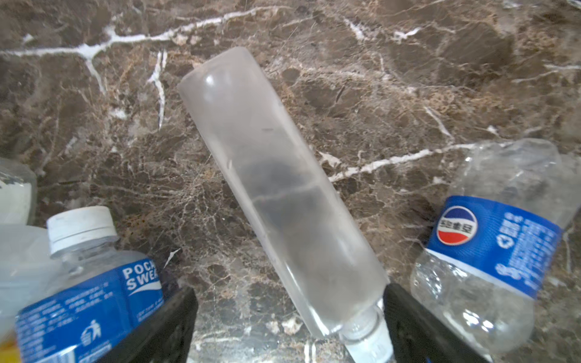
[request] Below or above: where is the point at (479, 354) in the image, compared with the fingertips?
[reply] In the image, the point at (479, 354) is below the fingertips.
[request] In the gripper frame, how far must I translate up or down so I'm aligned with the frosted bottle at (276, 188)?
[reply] Shift 1.0 inches up to line up.
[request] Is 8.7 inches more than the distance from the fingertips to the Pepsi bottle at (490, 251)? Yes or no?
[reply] Yes
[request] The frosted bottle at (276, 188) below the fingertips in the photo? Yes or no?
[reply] No.
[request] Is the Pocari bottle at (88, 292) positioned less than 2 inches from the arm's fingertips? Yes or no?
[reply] No
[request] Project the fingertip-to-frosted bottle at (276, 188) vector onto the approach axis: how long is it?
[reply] 2.1 inches more.
